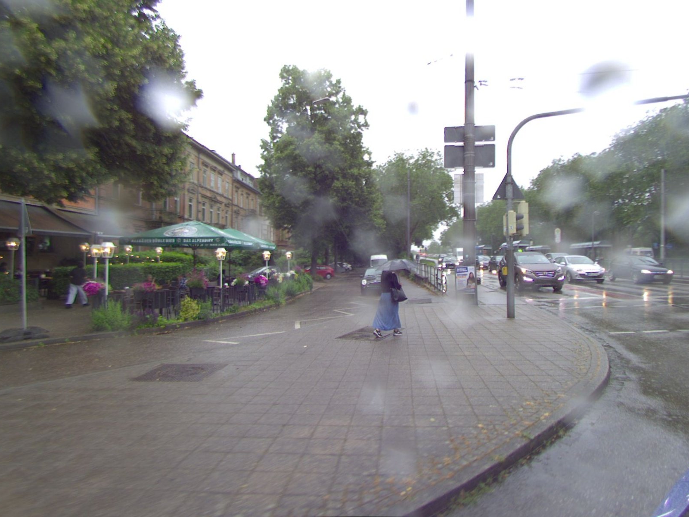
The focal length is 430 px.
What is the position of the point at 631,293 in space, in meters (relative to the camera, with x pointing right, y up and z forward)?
(10.80, -1.25, 15.66)

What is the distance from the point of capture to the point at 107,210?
96.0ft

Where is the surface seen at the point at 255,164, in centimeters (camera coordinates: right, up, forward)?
(-791, 807, 3825)

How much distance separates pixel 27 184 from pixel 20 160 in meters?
0.70

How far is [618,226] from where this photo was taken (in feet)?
246

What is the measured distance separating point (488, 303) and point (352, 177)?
2265 centimetres

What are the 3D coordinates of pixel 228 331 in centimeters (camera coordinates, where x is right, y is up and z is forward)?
(-284, -172, 1071)

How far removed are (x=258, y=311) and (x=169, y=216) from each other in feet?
76.5

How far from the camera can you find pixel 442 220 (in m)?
72.6

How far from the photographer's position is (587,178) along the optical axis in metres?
75.2

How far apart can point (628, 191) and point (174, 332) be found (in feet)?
242

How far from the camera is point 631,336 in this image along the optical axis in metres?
8.02

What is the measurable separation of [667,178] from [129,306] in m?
68.6

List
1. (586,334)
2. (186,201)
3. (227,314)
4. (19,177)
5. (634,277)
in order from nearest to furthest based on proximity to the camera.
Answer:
(586,334), (19,177), (227,314), (634,277), (186,201)

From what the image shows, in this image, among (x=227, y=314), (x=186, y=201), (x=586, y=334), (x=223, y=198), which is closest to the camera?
(x=586, y=334)

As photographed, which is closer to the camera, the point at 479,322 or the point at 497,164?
the point at 479,322

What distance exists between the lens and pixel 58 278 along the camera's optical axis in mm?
16411

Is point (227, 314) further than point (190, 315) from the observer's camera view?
Yes

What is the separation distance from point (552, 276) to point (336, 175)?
20134 mm

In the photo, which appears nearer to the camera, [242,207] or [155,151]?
[155,151]

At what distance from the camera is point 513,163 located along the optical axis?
1118 cm

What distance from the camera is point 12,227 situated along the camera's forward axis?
1858 cm

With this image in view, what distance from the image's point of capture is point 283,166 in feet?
121
